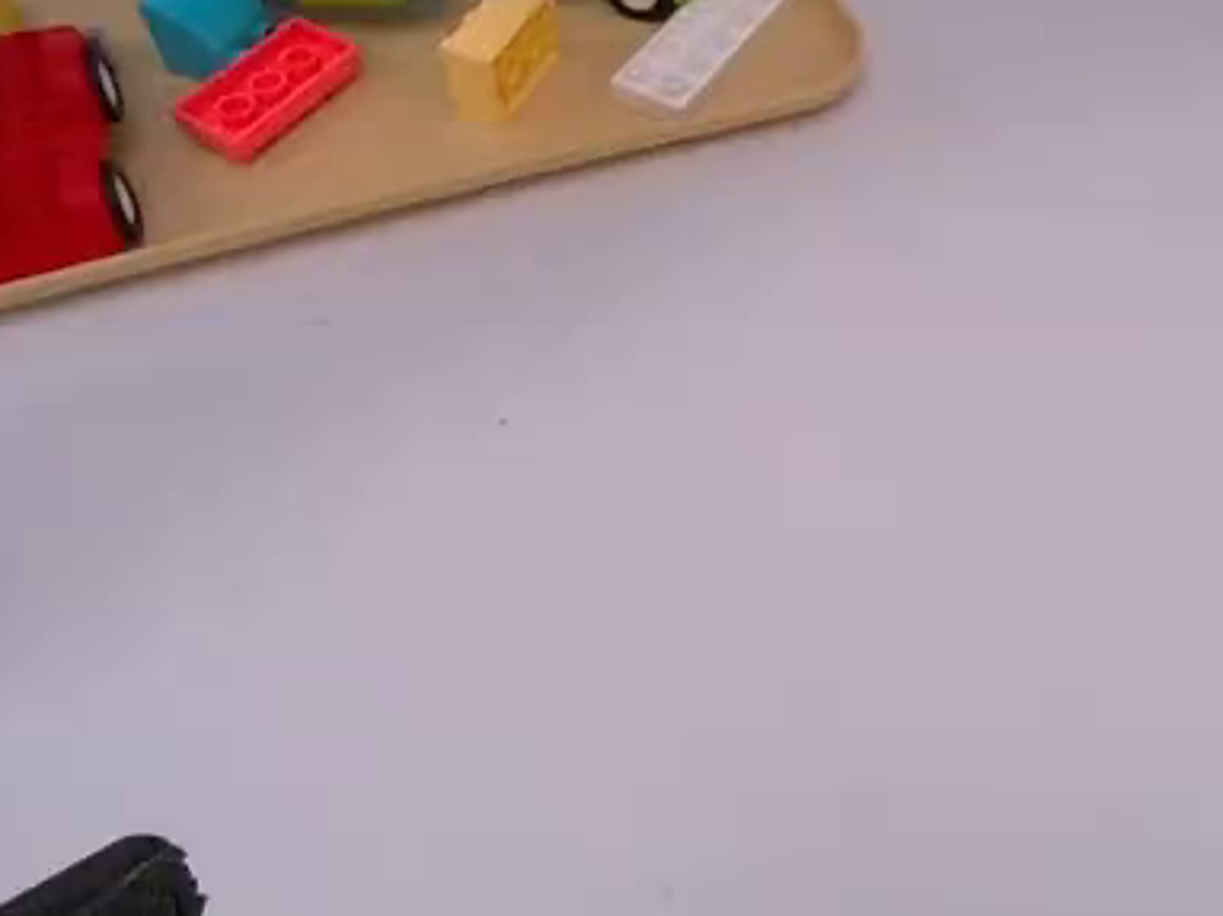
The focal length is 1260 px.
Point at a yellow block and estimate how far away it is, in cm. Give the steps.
Pixel: (502, 46)
Edges: (465, 16), (539, 82)
Span in pixels = √((539 − 465)² + (82 − 16)²) = 99 px
Real span ≈ 3.5 cm
Distance from the camera = focal length × real span ÷ span in pixels = 1260 × 3.5 ÷ 99 = 44.5 cm
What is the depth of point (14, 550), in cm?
36.4
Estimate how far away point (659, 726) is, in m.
0.342
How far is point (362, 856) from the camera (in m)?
0.319
